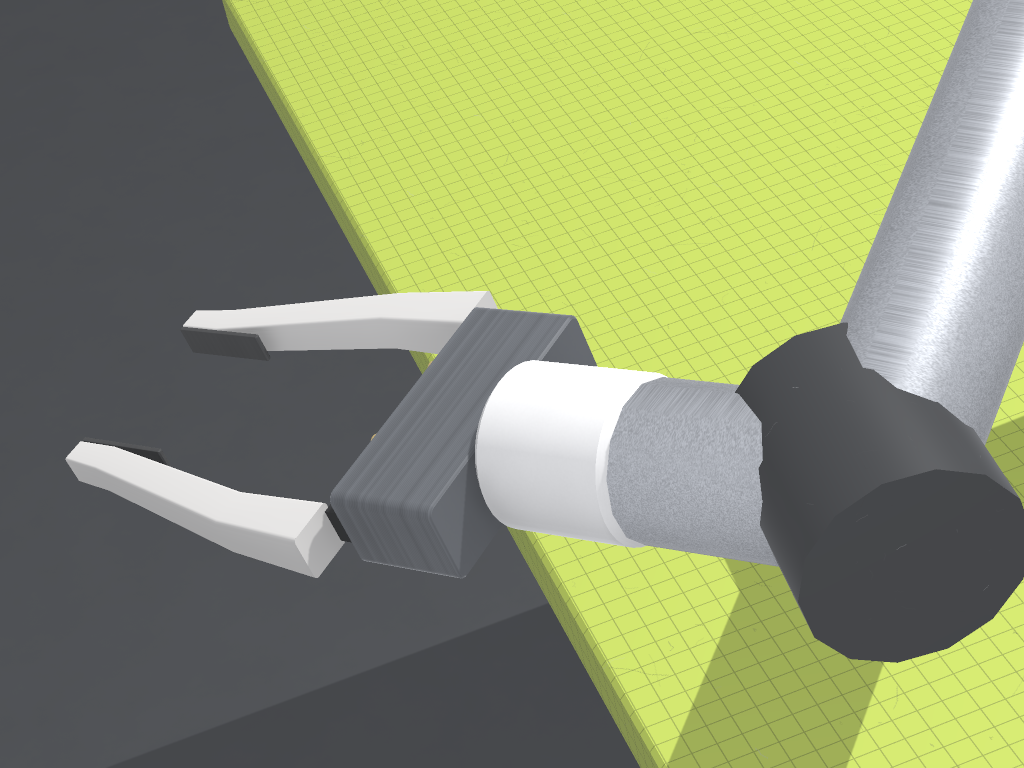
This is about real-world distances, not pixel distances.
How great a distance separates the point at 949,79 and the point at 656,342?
0.30m

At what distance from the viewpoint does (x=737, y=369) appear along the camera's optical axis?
886mm

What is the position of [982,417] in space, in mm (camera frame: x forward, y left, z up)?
(581, -127, -9)

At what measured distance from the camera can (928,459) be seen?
1.783 ft

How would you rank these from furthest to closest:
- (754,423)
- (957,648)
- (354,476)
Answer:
(957,648) > (354,476) > (754,423)

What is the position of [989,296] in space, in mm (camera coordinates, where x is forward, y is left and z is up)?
(585, -130, 24)

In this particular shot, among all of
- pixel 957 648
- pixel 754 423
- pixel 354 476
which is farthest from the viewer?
pixel 957 648

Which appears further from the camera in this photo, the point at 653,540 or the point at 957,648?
the point at 957,648

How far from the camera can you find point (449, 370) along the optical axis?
0.67m

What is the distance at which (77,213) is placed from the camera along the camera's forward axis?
239.8cm

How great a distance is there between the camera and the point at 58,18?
2815mm

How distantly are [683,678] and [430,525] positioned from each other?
16.2 cm

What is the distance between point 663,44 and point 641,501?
556 mm

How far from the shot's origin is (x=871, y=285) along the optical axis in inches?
23.43

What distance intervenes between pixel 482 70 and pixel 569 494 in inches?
21.65

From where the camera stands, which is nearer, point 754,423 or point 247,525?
point 754,423

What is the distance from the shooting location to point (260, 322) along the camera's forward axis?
0.75 metres

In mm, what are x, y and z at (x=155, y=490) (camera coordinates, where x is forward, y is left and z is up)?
(696, 115, -34)

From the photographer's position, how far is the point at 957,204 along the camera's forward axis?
59.5 cm

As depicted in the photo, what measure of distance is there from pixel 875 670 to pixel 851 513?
210 millimetres

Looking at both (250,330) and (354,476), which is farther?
(250,330)

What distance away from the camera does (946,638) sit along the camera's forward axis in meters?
0.57

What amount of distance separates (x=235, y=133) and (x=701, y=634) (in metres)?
1.80
